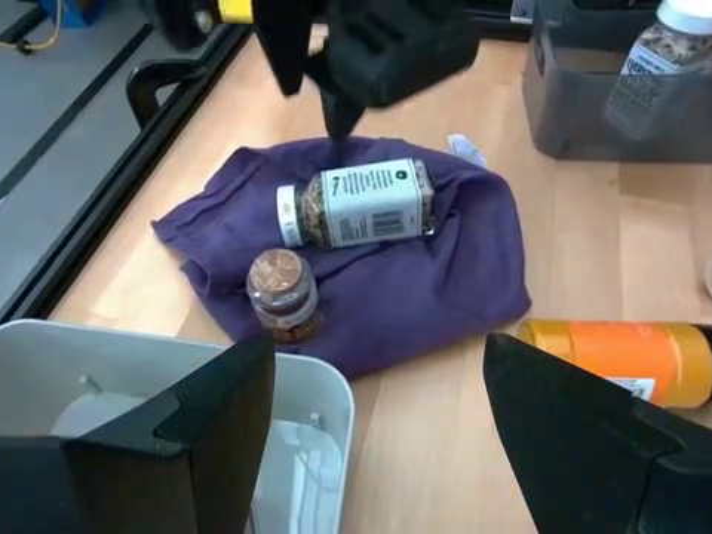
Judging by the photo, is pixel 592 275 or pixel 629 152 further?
pixel 629 152

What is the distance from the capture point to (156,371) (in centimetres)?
25.6

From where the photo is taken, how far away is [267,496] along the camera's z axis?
259mm

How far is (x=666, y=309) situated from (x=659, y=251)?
1.93 inches

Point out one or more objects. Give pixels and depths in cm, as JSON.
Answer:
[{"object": "small brown jar", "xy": [279, 287], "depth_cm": 27.2}]

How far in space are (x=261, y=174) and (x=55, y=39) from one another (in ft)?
8.129

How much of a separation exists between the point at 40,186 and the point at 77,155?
17.7 cm

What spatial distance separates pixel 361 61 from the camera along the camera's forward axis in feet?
0.583

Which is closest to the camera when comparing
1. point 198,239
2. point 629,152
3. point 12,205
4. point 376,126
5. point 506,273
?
point 506,273

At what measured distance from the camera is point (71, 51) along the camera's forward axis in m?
2.132

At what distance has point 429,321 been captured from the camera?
0.294 metres

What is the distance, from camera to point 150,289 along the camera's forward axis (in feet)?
1.124

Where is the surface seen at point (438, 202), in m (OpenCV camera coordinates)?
(0.059, -0.047, 0.356)

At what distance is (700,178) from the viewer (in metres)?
0.392

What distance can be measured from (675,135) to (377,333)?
279 mm

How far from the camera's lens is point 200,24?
185 millimetres

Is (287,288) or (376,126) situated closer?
(287,288)

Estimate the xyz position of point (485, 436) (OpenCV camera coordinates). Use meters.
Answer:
(0.074, 0.098, 0.280)
